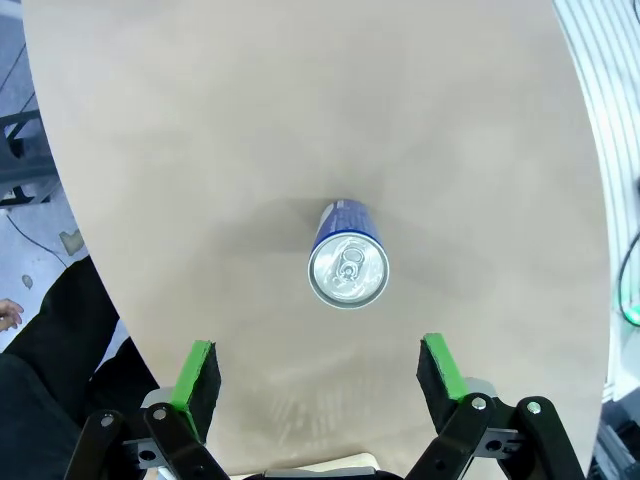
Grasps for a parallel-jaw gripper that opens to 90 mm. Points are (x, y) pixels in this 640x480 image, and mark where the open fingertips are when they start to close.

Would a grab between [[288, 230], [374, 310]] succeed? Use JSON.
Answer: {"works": true}

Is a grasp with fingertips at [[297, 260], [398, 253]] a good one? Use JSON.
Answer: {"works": true}

